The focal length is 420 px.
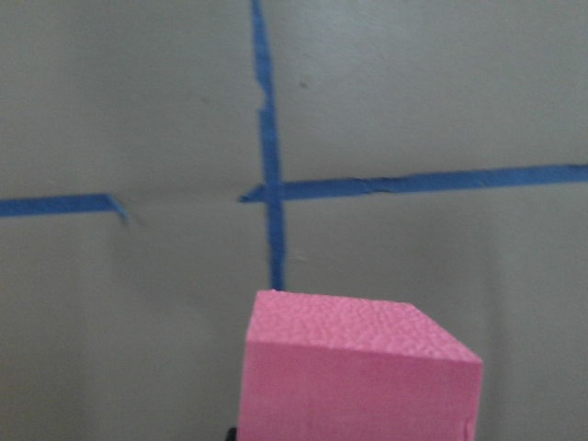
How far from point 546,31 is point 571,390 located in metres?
0.195

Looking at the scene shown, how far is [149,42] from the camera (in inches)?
9.37

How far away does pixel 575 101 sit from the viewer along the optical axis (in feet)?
0.760

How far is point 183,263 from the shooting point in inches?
9.16

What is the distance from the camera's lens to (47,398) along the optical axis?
0.760 feet

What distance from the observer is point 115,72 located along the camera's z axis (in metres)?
0.238

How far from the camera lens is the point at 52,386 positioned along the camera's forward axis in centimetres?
23.2

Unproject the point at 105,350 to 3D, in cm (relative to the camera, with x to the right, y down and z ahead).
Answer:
(-10.4, 7.2, 23.2)

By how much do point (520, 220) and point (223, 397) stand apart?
0.612ft

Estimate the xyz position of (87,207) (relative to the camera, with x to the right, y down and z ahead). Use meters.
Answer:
(-0.115, -0.007, 0.235)

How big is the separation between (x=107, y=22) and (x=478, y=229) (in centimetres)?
23.5

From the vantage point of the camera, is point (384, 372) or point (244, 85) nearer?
point (384, 372)

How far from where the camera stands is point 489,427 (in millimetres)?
225

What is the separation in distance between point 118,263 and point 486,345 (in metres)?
0.204

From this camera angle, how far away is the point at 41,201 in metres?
0.236

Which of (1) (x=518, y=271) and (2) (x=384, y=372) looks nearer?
(2) (x=384, y=372)

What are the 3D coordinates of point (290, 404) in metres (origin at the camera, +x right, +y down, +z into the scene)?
(-0.001, 0.041, 0.095)

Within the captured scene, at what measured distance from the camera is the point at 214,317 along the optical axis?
0.758ft

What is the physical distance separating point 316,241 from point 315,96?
80 mm

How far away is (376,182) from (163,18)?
0.150m
